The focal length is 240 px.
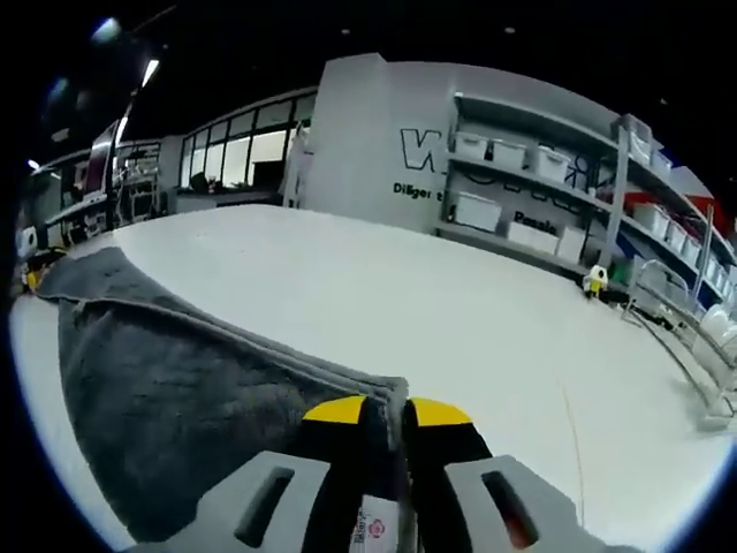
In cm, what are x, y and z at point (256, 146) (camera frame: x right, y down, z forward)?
(-238.6, -267.2, 359.7)

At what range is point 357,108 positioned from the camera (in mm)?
2226

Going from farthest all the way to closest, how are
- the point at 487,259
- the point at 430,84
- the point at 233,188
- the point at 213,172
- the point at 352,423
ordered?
the point at 213,172 > the point at 233,188 > the point at 430,84 > the point at 487,259 > the point at 352,423

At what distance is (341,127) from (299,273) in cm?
274.0

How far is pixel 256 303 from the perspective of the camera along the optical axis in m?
0.234

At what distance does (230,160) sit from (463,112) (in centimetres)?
468.4

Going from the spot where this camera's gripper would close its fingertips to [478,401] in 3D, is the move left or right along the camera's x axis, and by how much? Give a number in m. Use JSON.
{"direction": "right", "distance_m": 0.060}

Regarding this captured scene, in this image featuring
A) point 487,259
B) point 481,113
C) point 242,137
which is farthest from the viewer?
point 242,137

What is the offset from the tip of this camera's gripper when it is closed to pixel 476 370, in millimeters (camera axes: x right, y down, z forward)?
(70, 16, 66)

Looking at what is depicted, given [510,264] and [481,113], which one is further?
[481,113]

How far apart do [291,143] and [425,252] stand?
8.527 feet

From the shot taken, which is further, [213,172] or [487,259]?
[213,172]

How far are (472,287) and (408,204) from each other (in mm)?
2271

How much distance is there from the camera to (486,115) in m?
1.680

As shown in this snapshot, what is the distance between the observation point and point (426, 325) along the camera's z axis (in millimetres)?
255

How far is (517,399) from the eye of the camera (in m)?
0.162

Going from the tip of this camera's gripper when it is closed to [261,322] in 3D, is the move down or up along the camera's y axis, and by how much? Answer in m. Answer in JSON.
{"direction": "up", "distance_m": 0.024}

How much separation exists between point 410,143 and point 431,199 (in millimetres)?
667

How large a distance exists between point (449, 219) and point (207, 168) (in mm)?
5906

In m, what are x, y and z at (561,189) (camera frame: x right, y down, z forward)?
(1.313, -0.725, 1.331)

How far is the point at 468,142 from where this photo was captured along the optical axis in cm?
165.2

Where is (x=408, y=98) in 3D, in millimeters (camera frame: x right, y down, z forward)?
(281, -2080, 2074)

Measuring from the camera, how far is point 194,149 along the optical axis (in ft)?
14.477

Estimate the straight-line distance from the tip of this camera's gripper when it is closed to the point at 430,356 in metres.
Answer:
0.083

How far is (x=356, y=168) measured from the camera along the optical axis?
2.500 meters

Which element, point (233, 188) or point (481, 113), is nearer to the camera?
point (481, 113)

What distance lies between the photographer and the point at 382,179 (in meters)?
2.479
